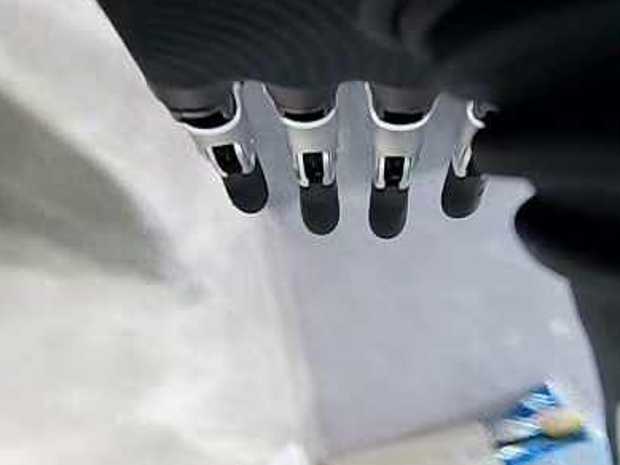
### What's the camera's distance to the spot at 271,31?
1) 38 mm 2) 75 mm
2

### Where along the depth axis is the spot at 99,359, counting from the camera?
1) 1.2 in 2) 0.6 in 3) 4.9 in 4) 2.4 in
3

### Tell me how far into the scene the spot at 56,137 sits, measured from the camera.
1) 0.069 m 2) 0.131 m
2

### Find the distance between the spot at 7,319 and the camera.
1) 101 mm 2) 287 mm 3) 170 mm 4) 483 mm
1

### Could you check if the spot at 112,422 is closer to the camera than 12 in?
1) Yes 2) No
1

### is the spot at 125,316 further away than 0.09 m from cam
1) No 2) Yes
2

